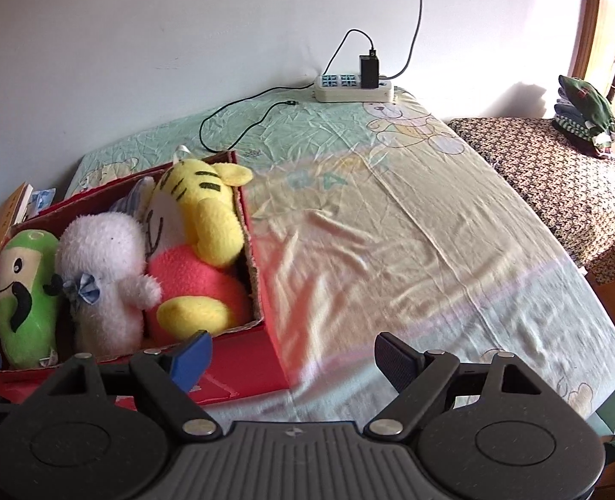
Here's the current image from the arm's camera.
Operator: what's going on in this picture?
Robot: a red box full of plush toys sits on a surface covered with a pale patterned sheet, with a power strip by the wall and black gripper parts in the foreground.
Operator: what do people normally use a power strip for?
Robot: plugging in several devices at once
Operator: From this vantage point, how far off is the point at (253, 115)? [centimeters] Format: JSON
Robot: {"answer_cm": 60.8}
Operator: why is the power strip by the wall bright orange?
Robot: it's not orange, it's white
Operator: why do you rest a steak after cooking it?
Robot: so it keeps its juices
